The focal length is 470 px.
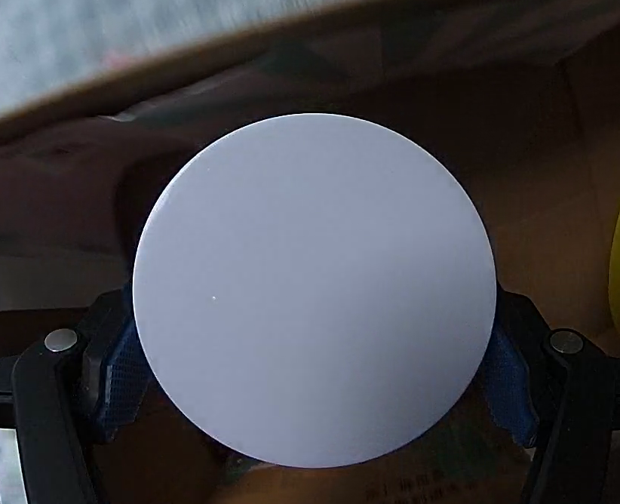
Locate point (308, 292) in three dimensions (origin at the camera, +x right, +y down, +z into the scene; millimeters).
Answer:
(0, 7, 82)

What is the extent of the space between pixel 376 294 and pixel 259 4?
7.10 inches

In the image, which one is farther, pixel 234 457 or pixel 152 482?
pixel 234 457

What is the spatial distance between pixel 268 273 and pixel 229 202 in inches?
0.57

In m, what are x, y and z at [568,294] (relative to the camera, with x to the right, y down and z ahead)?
(0.124, 0.027, 0.201)

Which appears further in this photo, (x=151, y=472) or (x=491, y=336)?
(x=151, y=472)

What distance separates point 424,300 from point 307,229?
0.03 meters

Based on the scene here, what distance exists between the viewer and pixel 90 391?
2.97 inches

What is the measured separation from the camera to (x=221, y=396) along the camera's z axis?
3.29 inches

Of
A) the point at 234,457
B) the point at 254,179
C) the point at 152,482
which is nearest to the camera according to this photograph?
the point at 254,179

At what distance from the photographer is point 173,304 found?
83mm

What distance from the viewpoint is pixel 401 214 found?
0.08 metres

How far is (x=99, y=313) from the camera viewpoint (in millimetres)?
93

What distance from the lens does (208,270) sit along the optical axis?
0.08 meters

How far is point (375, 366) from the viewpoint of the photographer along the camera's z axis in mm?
83

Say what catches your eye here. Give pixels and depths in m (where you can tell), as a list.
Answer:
- white round container [313, 288]: 0.082 m
- open cardboard box [391, 1]

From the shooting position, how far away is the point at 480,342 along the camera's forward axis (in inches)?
3.28
